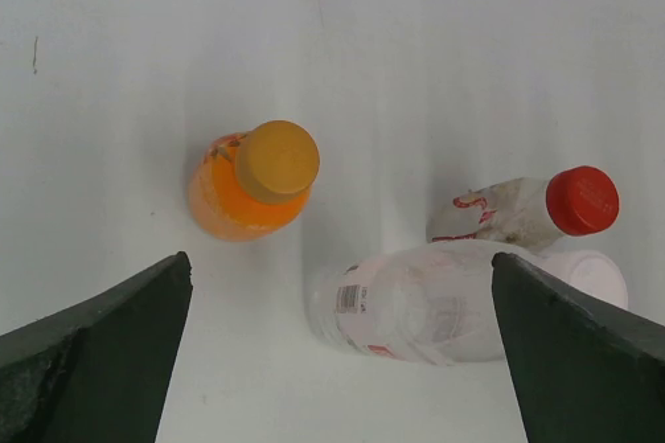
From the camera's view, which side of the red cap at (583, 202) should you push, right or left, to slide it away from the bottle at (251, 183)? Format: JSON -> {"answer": "left"}
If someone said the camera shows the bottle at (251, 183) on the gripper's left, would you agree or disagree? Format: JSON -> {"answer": "agree"}
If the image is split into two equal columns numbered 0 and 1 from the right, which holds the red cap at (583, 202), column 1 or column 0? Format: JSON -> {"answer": "column 0"}
